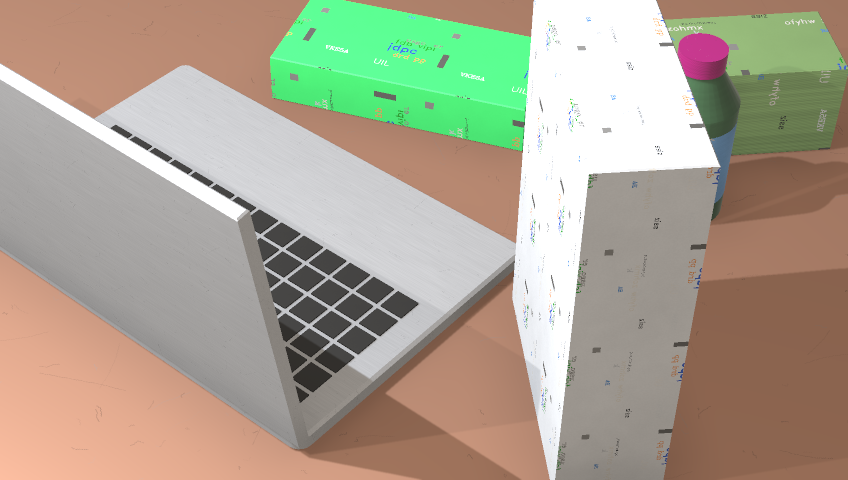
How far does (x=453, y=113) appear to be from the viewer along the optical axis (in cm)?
103.8

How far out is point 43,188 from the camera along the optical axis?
83.5cm

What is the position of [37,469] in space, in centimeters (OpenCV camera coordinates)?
(-20.8, 12.3, 83.2)

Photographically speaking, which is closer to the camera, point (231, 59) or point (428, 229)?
point (428, 229)

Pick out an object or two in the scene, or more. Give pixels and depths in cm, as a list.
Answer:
- laptop (200,255): 75.1 cm

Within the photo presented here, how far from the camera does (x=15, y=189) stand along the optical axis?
2.841 ft

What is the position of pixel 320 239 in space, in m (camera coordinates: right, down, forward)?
(-0.064, 0.000, 0.955)

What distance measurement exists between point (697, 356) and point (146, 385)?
318 millimetres

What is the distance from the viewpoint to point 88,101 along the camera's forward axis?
42.34 inches

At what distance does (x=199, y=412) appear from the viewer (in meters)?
0.864

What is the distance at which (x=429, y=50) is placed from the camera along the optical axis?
1065mm

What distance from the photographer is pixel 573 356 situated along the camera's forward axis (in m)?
0.752

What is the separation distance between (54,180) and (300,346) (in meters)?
0.169

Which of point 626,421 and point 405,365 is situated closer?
point 626,421

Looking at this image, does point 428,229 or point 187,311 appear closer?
point 187,311

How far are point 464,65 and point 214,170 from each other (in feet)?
0.610

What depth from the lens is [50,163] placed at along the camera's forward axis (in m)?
0.804

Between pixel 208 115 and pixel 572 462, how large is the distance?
383mm
